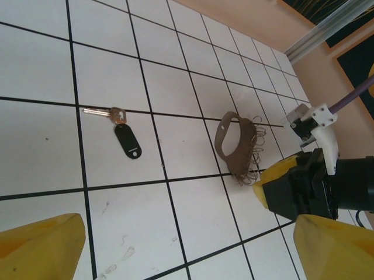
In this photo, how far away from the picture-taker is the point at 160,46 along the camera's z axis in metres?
0.408

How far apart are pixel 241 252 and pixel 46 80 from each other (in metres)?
0.330

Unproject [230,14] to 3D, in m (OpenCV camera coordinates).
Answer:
(0.120, -0.341, 0.614)

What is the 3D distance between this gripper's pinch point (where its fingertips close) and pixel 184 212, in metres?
0.206

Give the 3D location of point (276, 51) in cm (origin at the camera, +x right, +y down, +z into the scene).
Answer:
(29.8, -29.5, 75.4)

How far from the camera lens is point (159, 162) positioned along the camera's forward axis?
30.1 cm

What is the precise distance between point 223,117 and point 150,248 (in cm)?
26.3

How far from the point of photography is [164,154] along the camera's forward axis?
0.312 meters

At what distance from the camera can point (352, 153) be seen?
689 millimetres

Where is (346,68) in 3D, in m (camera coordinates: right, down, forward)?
(0.499, -0.225, 0.712)

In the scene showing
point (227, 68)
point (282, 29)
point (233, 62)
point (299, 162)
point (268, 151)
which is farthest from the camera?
point (282, 29)

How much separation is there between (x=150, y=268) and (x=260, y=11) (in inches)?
26.67

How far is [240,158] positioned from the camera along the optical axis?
0.402m

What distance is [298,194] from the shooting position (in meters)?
0.263

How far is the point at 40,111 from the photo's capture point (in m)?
0.243

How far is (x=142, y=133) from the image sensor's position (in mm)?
306

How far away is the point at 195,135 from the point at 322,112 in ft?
0.590

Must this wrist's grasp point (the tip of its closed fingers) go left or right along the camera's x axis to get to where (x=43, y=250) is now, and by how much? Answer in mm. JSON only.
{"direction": "left", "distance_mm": 44}

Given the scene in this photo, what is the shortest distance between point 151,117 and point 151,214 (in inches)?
5.22

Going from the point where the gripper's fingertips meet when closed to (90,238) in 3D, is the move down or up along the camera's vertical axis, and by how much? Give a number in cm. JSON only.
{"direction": "down", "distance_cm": 5.8}

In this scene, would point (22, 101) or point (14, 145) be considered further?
point (22, 101)

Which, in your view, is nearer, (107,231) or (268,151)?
(107,231)

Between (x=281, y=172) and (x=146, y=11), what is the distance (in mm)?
369

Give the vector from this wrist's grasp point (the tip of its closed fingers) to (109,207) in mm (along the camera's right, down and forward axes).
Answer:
(-82, 35, 148)

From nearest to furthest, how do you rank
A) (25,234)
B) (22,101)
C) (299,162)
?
(25,234), (22,101), (299,162)

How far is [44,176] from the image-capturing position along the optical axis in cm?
21.9

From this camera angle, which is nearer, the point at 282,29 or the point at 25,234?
the point at 25,234
